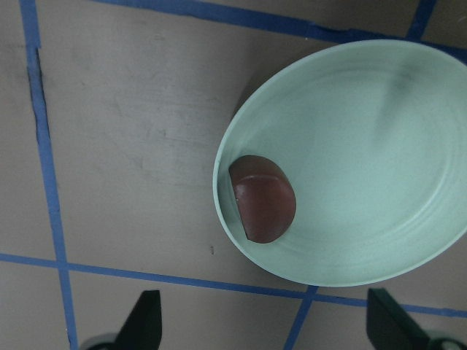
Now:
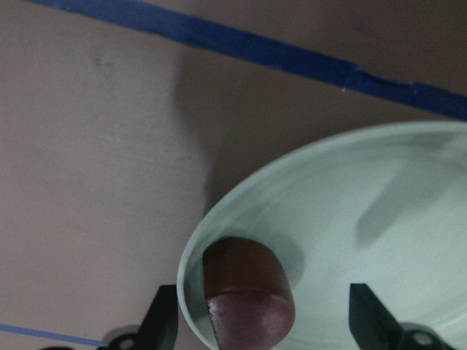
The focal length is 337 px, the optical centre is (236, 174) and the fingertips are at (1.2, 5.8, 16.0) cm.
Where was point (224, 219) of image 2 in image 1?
[240, 140]
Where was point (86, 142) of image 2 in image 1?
[148, 94]
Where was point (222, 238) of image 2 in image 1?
[240, 156]
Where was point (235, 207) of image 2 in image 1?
[246, 128]
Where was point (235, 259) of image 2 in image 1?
[250, 164]
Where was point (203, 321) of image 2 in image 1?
[235, 226]
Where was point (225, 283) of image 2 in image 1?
[245, 175]
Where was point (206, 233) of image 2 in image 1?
[230, 147]
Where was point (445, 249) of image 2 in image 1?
[399, 152]
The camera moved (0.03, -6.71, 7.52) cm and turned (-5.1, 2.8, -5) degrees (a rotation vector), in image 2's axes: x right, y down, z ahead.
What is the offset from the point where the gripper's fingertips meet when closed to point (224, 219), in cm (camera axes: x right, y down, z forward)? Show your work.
In image 1: (240, 140)
Lens distortion: small
With the camera's turn undone = (240, 140) rotated by (5.1, -2.8, 5) degrees = (228, 109)
Disparity in y = 109 - 219 = -110 px
Pixels from centre = 109 - 174 = -65 px
Depth = (focal length × move down - pixels from centre × move ahead) / disparity = (337 × (-6.71) - (-65) × 7.52) / (-110) = (-2261.27 - (-488.8)) / (-110) = -1772.47 / (-110) = 16.1 cm
Right of the camera = (x - centre x) × depth / focal length = (224 - 236) × 16.1 / 337 = -0.6 cm
Down from the camera = (y - centre y) × depth / focal length = (219 - 174) × 16.1 / 337 = 2.1 cm
Offset = (right, down, depth) - fingertips = (-0.6, 2.1, 16.1) - (1.2, 5.8, 16.0) = (-1.8, -3.7, 0.1) cm
Between the fingers? no
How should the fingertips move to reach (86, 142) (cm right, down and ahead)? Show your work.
In image 1: (148, 94)
Lens distortion: small
With the camera's turn undone = (148, 94) rotated by (5.1, -2.8, 5) degrees = (137, 52)
Disparity in y = 52 - 142 = -90 px
Pixels from centre = 52 - 174 = -122 px
Depth = (focal length × move down - pixels from centre × move ahead) / disparity = (337 × (-6.71) - (-122) × 7.52) / (-90) = (-2261.27 - (-917.44)) / (-90) = -1343.83 / (-90) = 14.9 cm
Right of the camera = (x - centre x) × depth / focal length = (86 - 236) × 14.9 / 337 = -6.6 cm
Down from the camera = (y - centre y) × depth / focal length = (142 - 174) × 14.9 / 337 = -1.4 cm
Offset = (right, down, depth) - fingertips = (-6.6, -1.4, 14.9) - (1.2, 5.8, 16.0) = (-7.8, -7.2, -1.1) cm
Between the fingers? no
